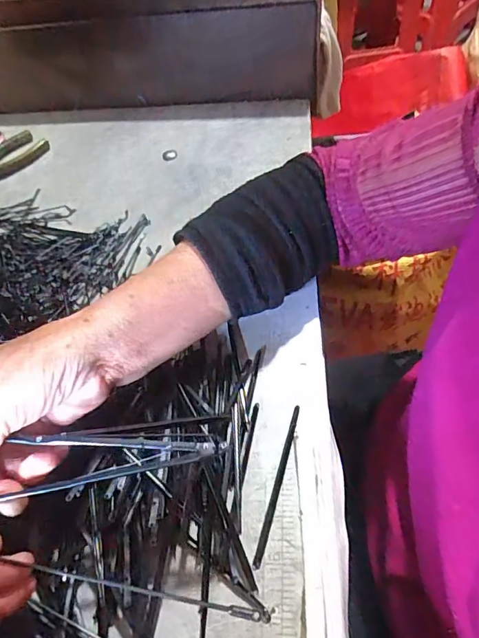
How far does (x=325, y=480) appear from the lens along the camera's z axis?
27.1 cm

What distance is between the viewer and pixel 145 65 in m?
0.53

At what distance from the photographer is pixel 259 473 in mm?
281

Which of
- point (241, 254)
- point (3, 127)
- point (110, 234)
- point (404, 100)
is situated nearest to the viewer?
point (241, 254)

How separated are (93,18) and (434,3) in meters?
2.36

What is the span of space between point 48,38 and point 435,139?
1.521 feet

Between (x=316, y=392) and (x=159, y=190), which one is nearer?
(x=316, y=392)

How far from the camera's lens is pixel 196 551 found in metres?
0.26

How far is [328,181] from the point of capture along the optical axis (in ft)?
1.03

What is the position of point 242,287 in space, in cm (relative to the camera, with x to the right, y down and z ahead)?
(0.2, -2.1, 29.1)

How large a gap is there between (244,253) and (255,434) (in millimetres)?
119

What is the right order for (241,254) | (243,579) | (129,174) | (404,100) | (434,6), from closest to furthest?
1. (243,579)
2. (241,254)
3. (129,174)
4. (404,100)
5. (434,6)

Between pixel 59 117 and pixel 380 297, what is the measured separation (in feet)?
1.58

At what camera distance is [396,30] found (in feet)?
6.96

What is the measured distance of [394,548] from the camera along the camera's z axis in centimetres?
29.8

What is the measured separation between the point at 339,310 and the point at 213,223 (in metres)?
0.41

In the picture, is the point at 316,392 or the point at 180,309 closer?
the point at 180,309

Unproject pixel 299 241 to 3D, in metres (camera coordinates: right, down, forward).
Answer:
(0.040, -0.052, 0.299)

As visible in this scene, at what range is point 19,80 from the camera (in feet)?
1.76

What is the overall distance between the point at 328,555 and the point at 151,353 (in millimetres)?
153

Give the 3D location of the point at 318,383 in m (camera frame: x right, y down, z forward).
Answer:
(0.055, 0.045, 0.311)

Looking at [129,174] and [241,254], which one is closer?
[241,254]

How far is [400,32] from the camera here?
213.4 cm
